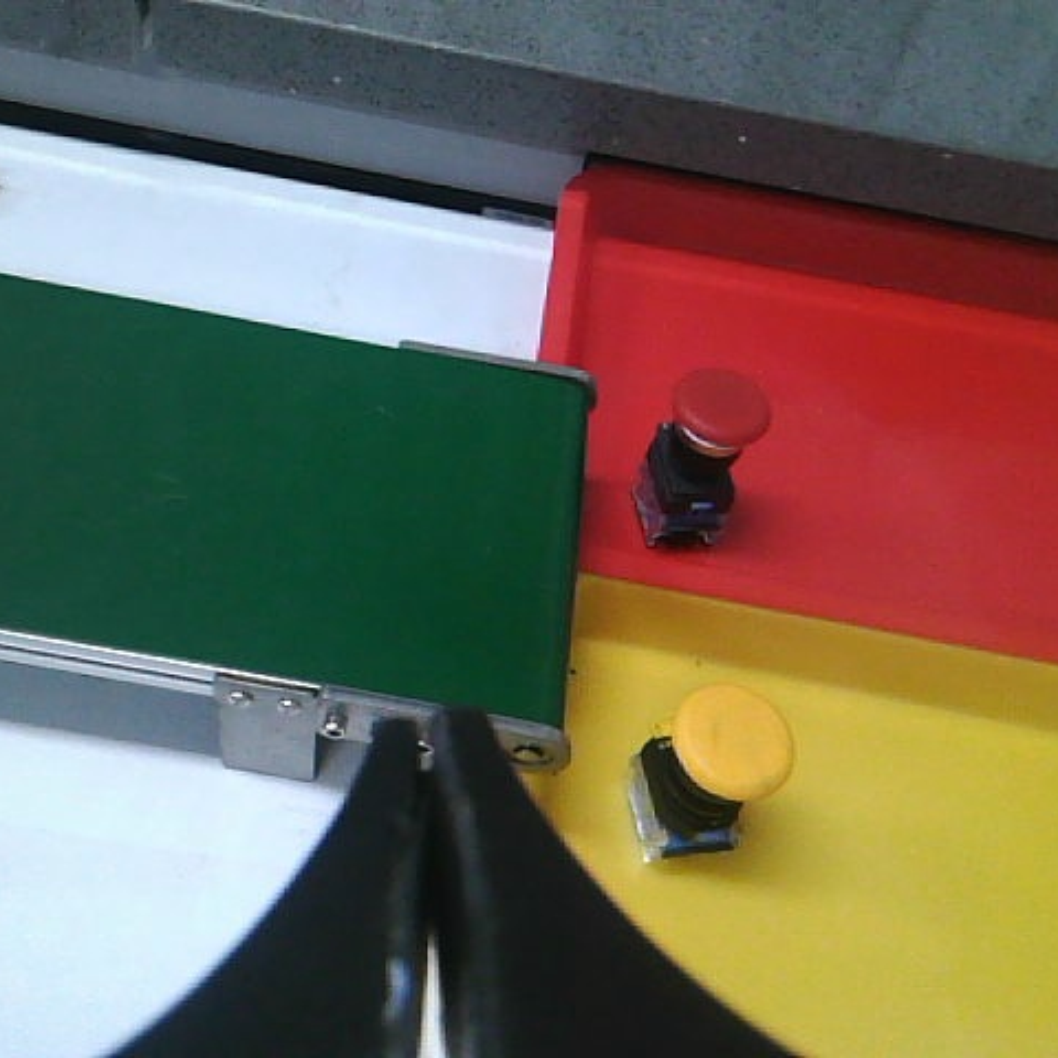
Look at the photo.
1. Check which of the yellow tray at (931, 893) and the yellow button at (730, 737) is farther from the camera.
The yellow tray
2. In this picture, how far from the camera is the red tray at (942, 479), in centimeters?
50.0 centimeters
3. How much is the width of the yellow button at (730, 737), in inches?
1.5 inches
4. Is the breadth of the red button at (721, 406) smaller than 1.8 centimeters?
No
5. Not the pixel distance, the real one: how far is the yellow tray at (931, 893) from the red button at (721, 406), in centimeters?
18.8 centimeters
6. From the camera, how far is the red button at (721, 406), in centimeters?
40.9 centimeters
